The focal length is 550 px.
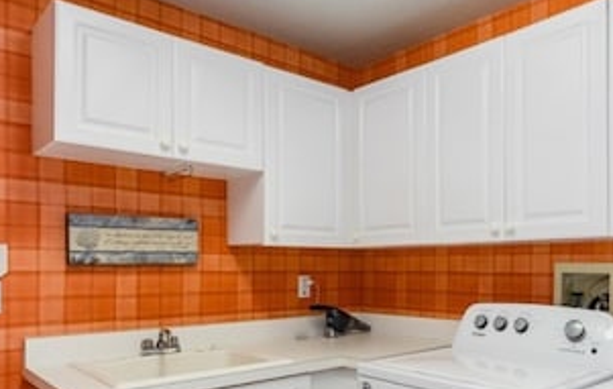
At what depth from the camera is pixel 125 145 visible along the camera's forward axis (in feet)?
6.47

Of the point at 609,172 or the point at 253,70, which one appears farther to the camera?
the point at 253,70

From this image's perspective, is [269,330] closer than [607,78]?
No

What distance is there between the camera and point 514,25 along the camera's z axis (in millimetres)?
2215

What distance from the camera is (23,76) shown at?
2135mm

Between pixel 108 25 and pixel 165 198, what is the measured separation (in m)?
0.70

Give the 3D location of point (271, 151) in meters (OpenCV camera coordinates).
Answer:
(-0.12, -0.17, 2.34)

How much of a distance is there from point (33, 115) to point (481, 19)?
177 centimetres

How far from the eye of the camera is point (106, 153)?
203 centimetres

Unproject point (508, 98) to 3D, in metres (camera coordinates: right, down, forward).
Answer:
(0.72, -0.33, 1.88)

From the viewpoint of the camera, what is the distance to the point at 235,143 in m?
2.23

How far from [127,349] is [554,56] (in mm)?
1883

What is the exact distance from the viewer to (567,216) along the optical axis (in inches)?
65.1

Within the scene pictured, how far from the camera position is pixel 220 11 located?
2.49m

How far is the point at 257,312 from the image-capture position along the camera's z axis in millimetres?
2578

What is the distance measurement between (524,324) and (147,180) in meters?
1.57

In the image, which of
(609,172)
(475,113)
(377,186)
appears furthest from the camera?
(377,186)

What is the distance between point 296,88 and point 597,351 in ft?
5.21

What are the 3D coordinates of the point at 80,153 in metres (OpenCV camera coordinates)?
(-0.76, -0.13, 2.06)

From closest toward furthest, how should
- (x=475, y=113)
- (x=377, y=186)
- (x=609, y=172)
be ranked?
(x=609, y=172) → (x=475, y=113) → (x=377, y=186)

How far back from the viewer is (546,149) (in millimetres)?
1734

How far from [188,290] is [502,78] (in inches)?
59.9
